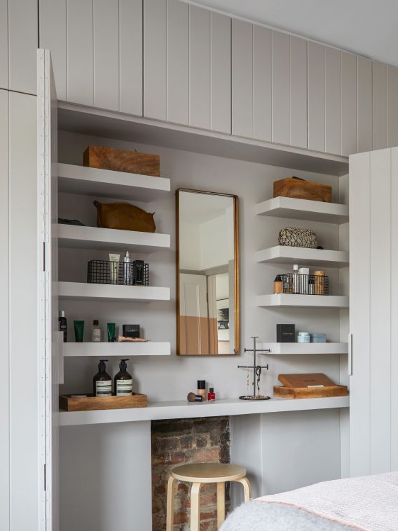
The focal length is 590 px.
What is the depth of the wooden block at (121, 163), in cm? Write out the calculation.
Edges: (83, 155), (160, 166)
True size ≈ 37.4 cm
Size in the image = √((160 − 83)² + (166 − 155)²) = 78 px
Distance = focal length × true size ÷ size in the image = 590 × 37.4 ÷ 78 = 282.9 cm
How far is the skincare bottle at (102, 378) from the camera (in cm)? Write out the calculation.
Edges: (102, 360), (102, 396)
True size ≈ 17.1 cm
Size in the image = 396 − 360 = 36 px
Distance = focal length × true size ÷ size in the image = 590 × 17.1 ÷ 36 = 280.2 cm
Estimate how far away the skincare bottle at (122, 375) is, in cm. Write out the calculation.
Edges: (123, 359), (123, 396)
True size ≈ 17.9 cm
Size in the image = 396 − 359 = 37 px
Distance = focal length × true size ÷ size in the image = 590 × 17.9 ÷ 37 = 285.4 cm
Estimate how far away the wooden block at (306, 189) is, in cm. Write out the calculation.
Edges: (272, 186), (332, 191)
True size ≈ 34.3 cm
Size in the image = √((332 − 272)² + (191 − 186)²) = 60 px
Distance = focal length × true size ÷ size in the image = 590 × 34.3 ÷ 60 = 337.3 cm
